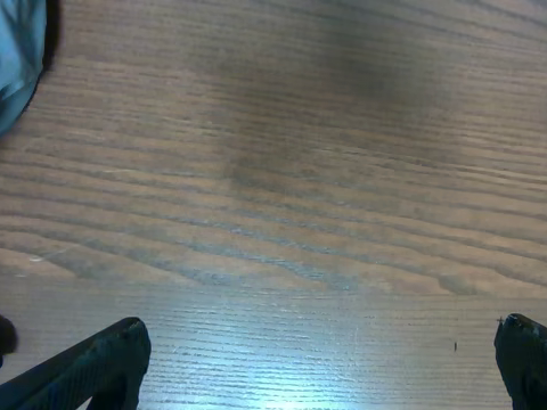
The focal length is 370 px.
In the pointing direction, the distance still to close between the jaws and the fabric near (0, 24) is 15.4 centimeters.
The left/right displacement of the fabric near (0, 24) relative to the tool tip is 17.7 centimeters to the left.
In the gripper frame, the vertical correction needed to align with the fabric near (0, 24) is 7.3 centimeters up.
